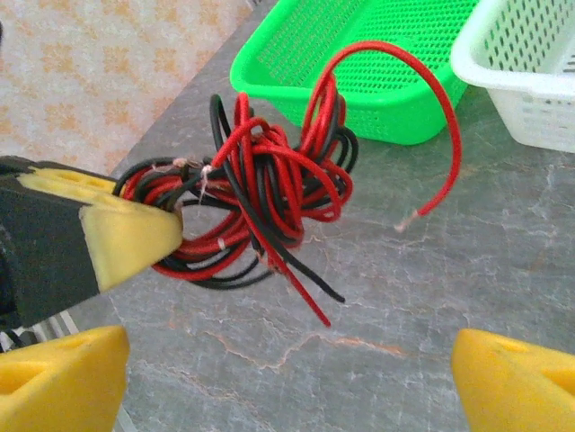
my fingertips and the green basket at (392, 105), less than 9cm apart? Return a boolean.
False
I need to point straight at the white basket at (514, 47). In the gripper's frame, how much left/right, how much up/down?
Right 18.0cm, then up 7.0cm.
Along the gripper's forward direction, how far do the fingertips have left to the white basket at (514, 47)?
~24.2cm.
